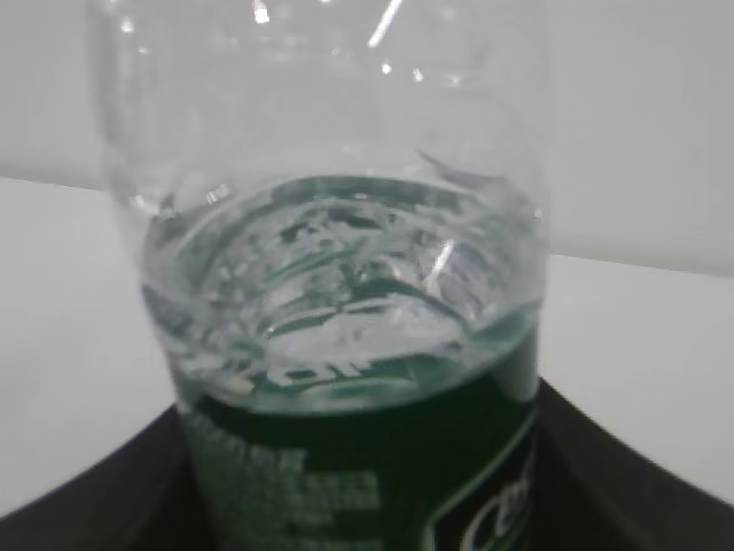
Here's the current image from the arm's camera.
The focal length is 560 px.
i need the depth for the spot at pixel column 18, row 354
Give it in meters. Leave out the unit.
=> 0.355
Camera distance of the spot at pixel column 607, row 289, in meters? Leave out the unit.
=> 0.400
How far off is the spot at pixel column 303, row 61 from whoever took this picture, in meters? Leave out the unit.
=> 0.431
